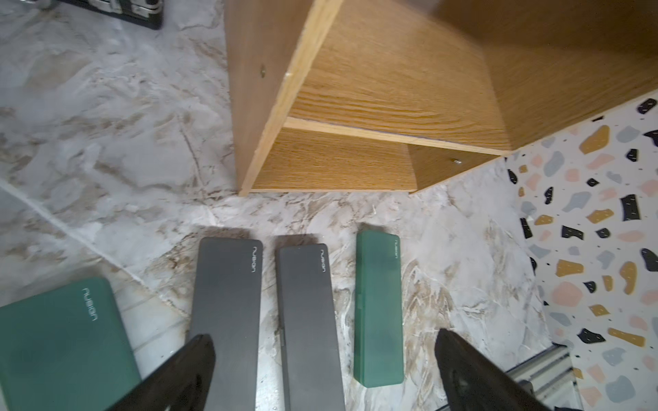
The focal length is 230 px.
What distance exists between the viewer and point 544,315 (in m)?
0.567

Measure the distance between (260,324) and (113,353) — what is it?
5.24 inches

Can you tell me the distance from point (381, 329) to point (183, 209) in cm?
29.3

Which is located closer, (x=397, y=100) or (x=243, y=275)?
(x=397, y=100)

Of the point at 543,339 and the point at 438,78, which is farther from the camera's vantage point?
the point at 543,339

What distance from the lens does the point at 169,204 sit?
0.865 feet

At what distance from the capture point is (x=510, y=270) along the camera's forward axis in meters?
0.541

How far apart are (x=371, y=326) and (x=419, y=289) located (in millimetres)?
135

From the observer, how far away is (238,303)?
250 millimetres

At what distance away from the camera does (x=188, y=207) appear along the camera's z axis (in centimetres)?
27.2

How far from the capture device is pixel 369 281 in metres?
0.330

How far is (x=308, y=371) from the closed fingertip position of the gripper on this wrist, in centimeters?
21.1

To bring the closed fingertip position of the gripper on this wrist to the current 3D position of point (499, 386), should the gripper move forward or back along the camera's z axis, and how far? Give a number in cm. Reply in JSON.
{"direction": "back", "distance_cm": 3.2}

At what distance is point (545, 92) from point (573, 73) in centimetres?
2.5

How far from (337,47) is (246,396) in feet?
1.047

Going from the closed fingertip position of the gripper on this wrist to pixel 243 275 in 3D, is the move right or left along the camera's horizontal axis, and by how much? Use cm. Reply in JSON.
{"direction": "left", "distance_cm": 9.1}

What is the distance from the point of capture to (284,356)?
0.265 metres

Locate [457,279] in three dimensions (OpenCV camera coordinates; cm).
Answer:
(25.9, 12.1, 45.2)

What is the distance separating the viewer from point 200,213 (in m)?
0.276

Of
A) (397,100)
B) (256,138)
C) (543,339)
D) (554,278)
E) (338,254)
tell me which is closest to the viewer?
(256,138)

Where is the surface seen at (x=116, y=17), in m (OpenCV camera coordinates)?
(-0.245, -0.216, 0.272)

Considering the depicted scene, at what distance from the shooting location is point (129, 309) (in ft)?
0.753

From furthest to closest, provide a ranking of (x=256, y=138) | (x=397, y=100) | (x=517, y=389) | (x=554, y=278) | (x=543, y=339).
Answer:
(x=554, y=278) → (x=543, y=339) → (x=397, y=100) → (x=256, y=138) → (x=517, y=389)

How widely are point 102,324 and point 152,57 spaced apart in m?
0.288

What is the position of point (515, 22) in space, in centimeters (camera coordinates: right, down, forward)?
(23.4, -22.1, 28.5)

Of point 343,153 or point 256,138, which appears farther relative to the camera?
point 343,153

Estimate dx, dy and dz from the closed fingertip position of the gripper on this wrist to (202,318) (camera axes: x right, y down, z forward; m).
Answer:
(-0.124, 0.048, 0.138)
